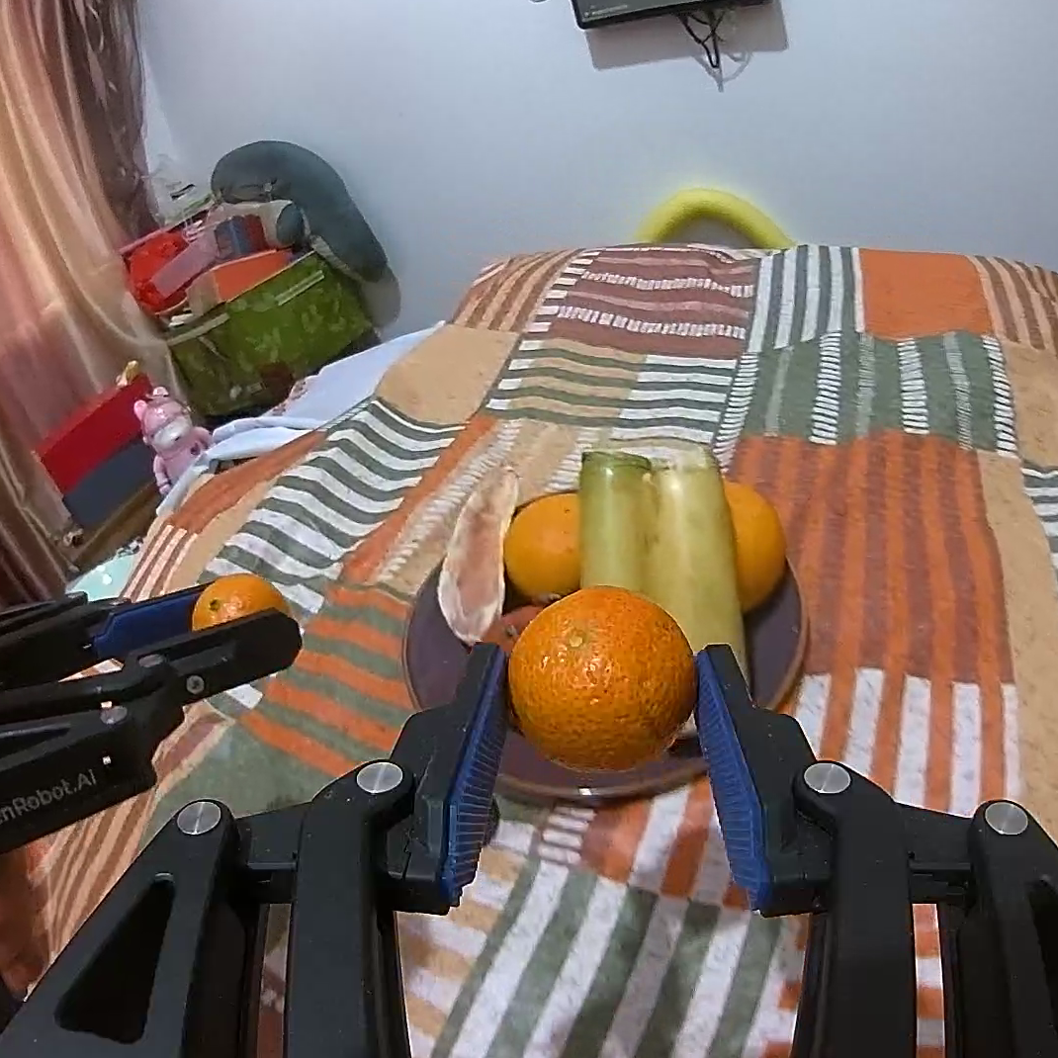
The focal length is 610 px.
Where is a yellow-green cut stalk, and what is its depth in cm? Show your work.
Location: (688, 562)
Edge pixels: (647, 571), (735, 561)
Apparent span = √((735 - 647)² + (571 - 561)²) = 89 px
Physical span ≈ 3.4 cm
Distance = focal length · physical span / apparent span = 610 · 3.4 / 89 = 23.3 cm
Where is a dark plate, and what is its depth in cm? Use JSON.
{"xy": [775, 629], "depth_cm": 27.0}
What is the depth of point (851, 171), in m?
1.03
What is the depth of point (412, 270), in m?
1.54
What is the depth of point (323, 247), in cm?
141.4
